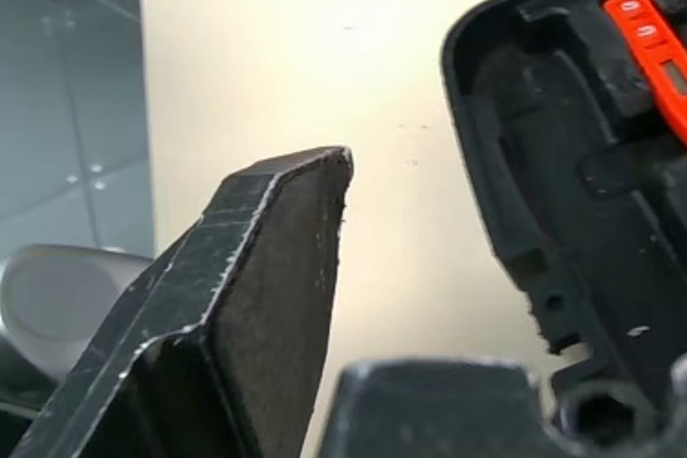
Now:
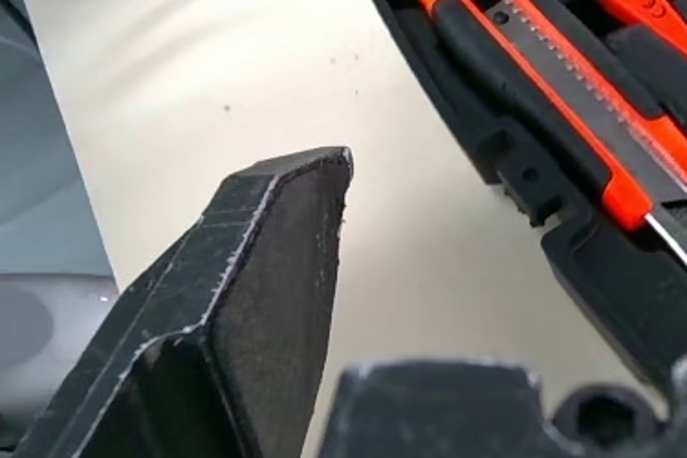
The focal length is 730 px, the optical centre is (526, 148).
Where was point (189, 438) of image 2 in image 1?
on the gripper
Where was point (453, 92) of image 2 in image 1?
[501, 193]
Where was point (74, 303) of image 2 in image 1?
hidden
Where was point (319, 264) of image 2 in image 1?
on the gripper
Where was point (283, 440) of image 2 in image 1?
on the gripper
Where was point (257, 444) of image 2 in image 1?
on the gripper
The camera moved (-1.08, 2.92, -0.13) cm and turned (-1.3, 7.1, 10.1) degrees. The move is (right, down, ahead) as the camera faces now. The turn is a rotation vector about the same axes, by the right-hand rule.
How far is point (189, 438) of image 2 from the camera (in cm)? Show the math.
In image 1: it moves with the camera, so can't triangulate
Depth: about 6.0 cm
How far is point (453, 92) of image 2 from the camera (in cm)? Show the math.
In image 1: (501, 193)
Lens distortion: small
With the camera's turn undone = (501, 193) rotated by (1.3, -7.1, -10.1) degrees = (417, 189)
Shift in y = 189 - 92 = 97 px
Pixels from centre = 189 - 148 = 41 px
Depth = (focal length * move down - pixels from centre * move ahead) / shift = (730 * 2.92 - 41 * (-0.13)) / 97 = (2131.6 - (-5.33)) / 97 = 2136.93 / 97 = 22.0 cm
